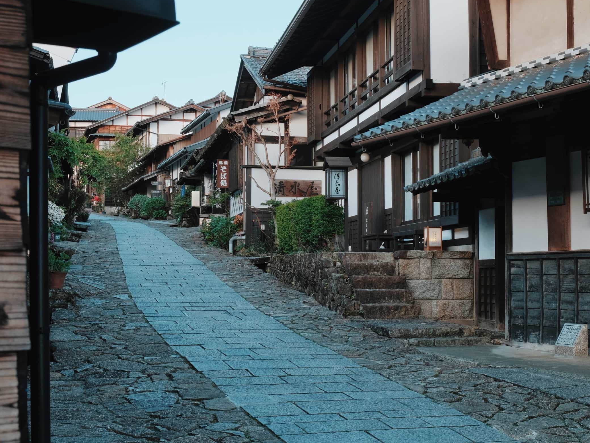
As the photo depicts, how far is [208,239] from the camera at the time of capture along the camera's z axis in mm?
29486

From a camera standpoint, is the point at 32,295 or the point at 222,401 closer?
the point at 32,295

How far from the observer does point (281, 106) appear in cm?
2498

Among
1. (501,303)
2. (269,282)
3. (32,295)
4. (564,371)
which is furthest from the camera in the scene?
(269,282)

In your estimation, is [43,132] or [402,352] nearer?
[43,132]

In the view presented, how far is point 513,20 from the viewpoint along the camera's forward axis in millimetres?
10657

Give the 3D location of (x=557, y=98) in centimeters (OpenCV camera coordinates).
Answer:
(302, -141, 757)

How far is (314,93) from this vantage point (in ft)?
68.3

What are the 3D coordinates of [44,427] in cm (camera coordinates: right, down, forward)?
(-100, 83, 267)

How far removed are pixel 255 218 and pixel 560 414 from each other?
822 inches

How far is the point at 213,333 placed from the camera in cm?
1067

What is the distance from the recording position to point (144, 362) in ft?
27.5

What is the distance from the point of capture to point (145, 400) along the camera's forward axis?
6532 mm

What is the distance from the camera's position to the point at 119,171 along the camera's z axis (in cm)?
5628

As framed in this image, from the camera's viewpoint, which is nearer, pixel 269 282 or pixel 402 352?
pixel 402 352

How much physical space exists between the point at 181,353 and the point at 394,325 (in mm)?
3649

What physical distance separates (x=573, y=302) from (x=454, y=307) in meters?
3.40

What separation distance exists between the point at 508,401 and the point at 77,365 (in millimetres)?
5020

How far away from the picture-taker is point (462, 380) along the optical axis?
7558mm

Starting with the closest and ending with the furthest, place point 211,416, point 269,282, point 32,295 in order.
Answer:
point 32,295
point 211,416
point 269,282

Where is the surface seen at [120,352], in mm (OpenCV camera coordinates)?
(-2340, 1760, 8932)

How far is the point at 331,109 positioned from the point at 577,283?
11.9m

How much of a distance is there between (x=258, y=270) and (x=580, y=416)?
14678 mm
